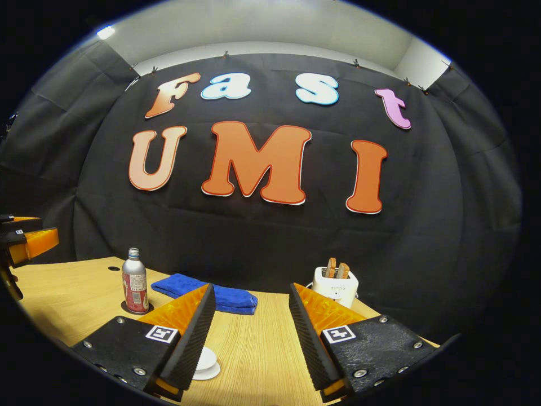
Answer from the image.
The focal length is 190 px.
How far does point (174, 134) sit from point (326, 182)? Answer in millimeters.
637 mm

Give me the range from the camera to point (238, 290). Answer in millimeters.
543 mm

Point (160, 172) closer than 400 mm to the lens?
no

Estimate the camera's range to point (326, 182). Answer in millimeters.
614 mm

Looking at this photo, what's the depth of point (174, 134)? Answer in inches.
24.6 in

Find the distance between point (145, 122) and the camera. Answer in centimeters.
63.2 cm

